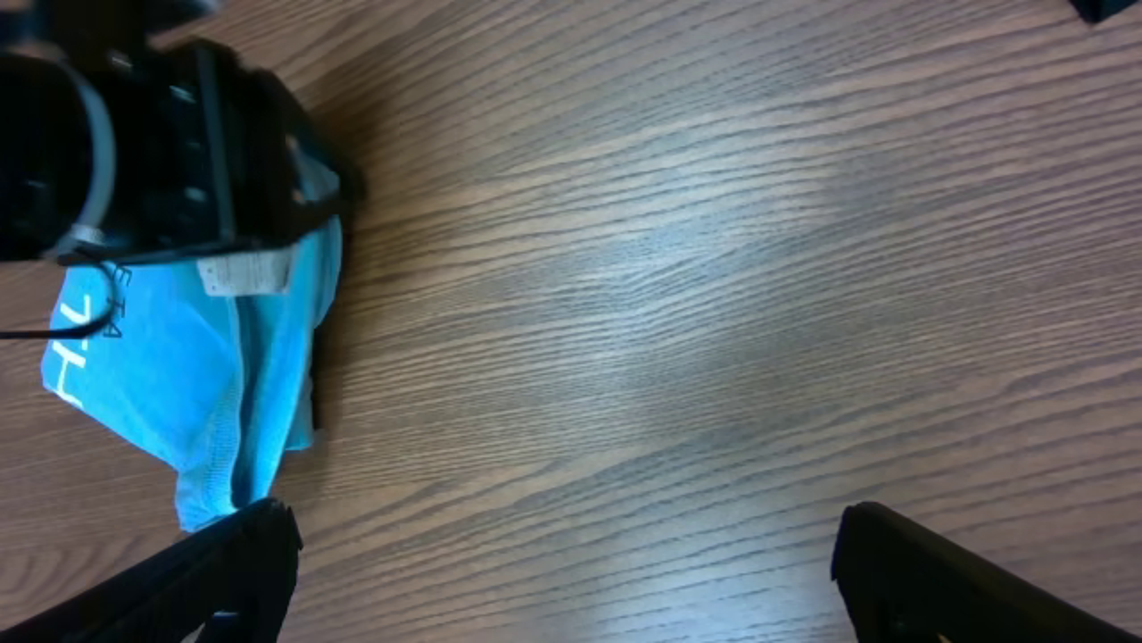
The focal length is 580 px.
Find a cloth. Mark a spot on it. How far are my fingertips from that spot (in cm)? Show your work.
Where the fingertips would meet: at (564, 532), depth: about 9.5 cm
Cloth: at (188, 375), depth: about 31.4 cm
Forward = object depth - fingertip depth = 31.4 - 9.5 = 21.9 cm
Right of the fingertips: about -20.6 cm
Down from the fingertips: about -0.4 cm
Straight-line distance = sqrt(forward^2 + right^2 + down^2) = sqrt(21.9^2 + (-20.6)^2 + (-0.4)^2) = 30.1 cm
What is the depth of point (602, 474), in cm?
31.8
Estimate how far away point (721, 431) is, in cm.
30.3
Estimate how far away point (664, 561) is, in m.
0.311
